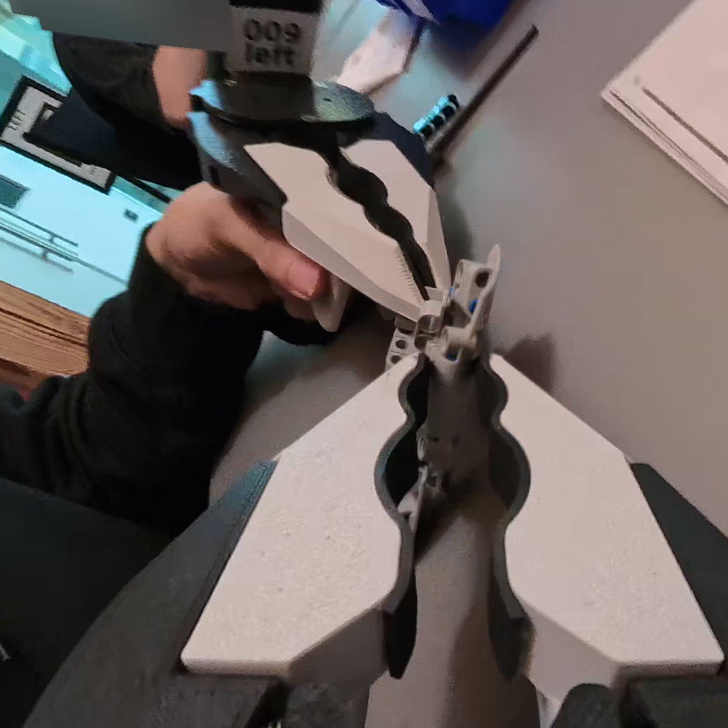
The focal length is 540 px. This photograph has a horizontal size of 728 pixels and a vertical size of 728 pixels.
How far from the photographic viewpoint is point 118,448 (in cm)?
31.6

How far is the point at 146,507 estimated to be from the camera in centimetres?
33.9

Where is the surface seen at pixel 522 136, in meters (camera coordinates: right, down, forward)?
(0.073, -0.099, 0.236)

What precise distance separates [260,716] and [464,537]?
0.11 metres

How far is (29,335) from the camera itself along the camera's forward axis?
2.690 ft

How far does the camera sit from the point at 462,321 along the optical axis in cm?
14.7

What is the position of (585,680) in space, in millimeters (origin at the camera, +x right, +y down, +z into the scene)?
(27, 39, 58)

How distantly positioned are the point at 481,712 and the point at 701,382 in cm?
10.3

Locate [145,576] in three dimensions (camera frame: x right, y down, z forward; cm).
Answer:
(-2.9, 3.0, 7.8)

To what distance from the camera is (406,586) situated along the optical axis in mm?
71

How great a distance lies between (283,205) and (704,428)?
0.15m

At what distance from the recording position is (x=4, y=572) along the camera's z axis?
0.28 metres

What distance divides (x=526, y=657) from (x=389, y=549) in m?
0.02

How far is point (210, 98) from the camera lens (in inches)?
9.36

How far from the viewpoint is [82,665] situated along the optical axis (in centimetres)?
6.7

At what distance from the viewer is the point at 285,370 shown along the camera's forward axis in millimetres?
337
